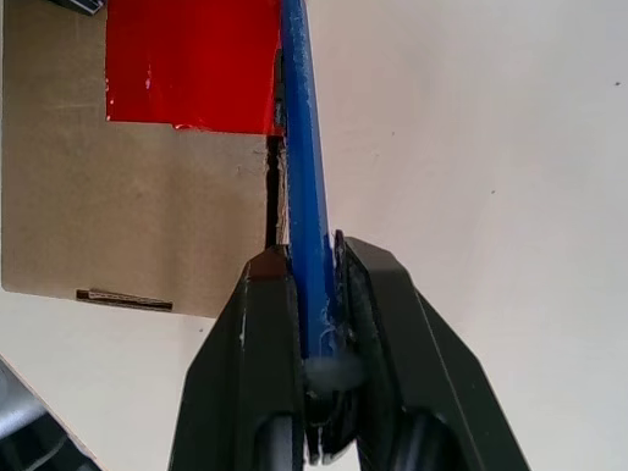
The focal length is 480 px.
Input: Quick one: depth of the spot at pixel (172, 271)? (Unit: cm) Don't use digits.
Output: fourteen centimetres
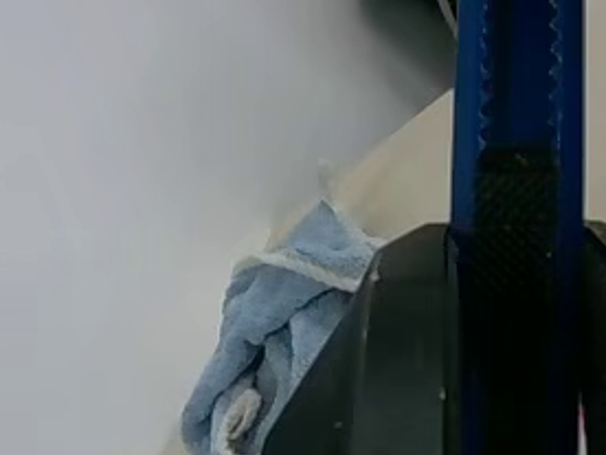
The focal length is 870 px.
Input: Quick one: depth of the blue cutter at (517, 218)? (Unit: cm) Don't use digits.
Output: nine centimetres
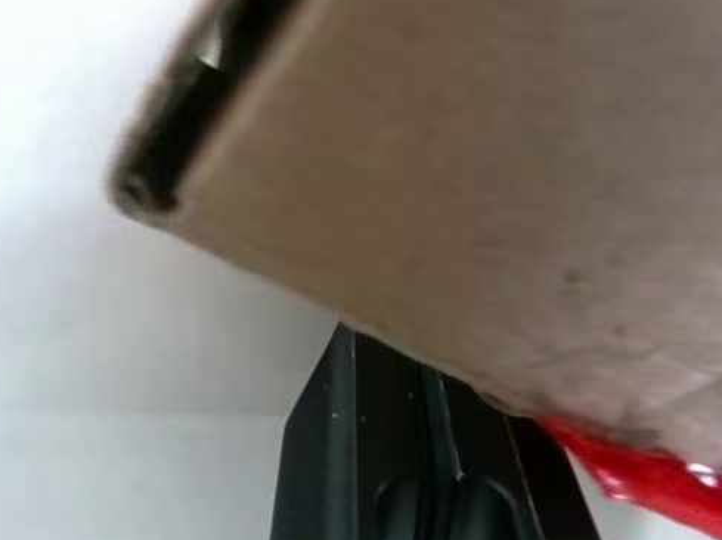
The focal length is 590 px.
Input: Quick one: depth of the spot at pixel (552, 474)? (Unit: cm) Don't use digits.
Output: six centimetres
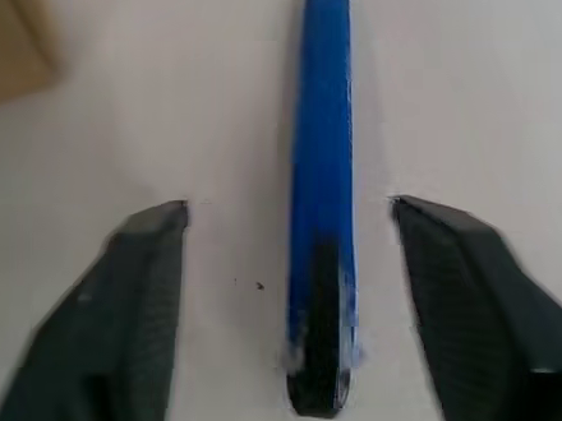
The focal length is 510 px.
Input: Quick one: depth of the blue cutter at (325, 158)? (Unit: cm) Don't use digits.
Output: thirteen centimetres
